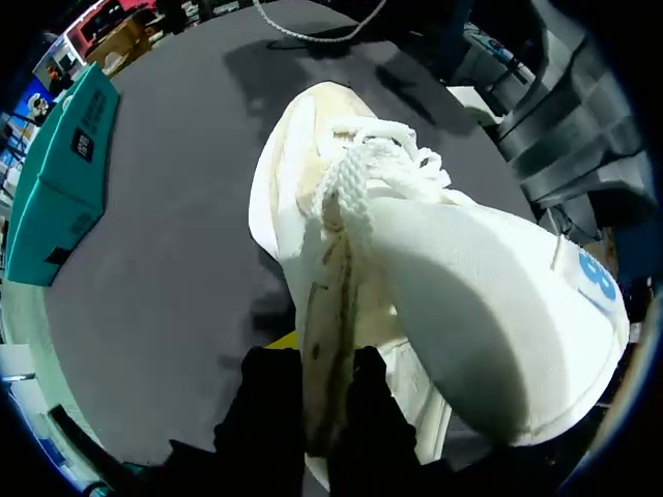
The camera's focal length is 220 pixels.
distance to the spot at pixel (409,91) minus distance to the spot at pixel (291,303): 6.3 centimetres.
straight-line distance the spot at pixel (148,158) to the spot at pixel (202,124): 9.4 centimetres.
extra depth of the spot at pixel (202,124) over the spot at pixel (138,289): 4.3 centimetres.
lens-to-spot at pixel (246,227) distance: 20.8 centimetres.
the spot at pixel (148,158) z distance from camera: 21.7 centimetres.
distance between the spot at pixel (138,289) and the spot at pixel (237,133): 22.6 centimetres.
